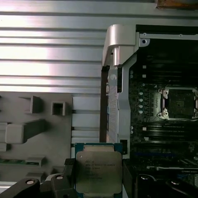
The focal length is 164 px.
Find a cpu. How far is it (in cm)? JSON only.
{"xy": [97, 170], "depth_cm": 15.0}
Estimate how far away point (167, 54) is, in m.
0.310
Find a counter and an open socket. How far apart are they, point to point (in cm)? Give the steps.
Counter: pixel (40, 53), depth: about 39.8 cm
Open socket: pixel (180, 101), depth: about 36.5 cm
Difference across the image: about 34.4 cm
Depth difference = 39.8 - 36.5 = 3.3 cm
Total distance = sqrt(difference across the image^2 + depth difference^2) = sqrt(34.4^2 + 3.3^2) = 34.6 cm
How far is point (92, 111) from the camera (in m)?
0.389
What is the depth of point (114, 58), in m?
0.233
